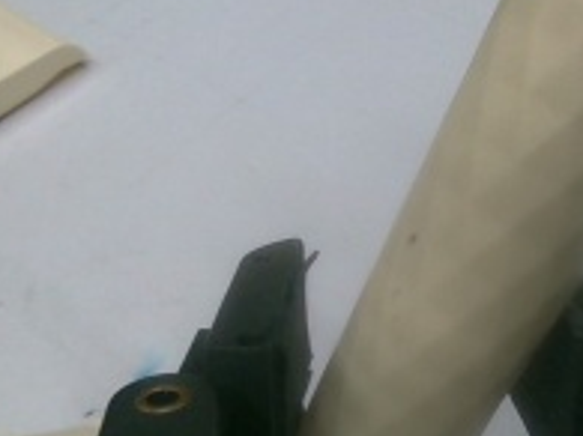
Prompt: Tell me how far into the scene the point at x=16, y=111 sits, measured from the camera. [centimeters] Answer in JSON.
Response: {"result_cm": 33.1}

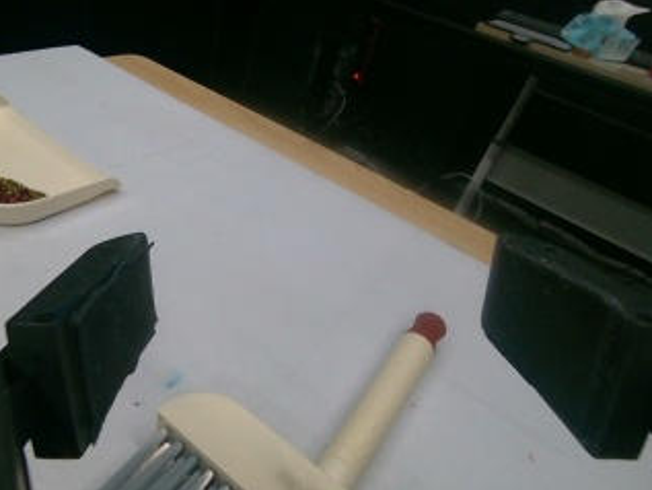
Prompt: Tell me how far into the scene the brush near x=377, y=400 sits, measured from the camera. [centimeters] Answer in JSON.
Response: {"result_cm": 24.6}

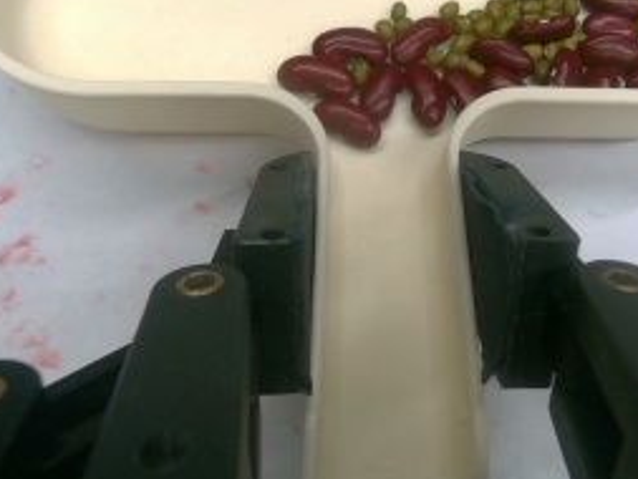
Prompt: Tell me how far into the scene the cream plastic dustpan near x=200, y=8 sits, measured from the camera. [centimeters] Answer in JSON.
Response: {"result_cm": 12.7}

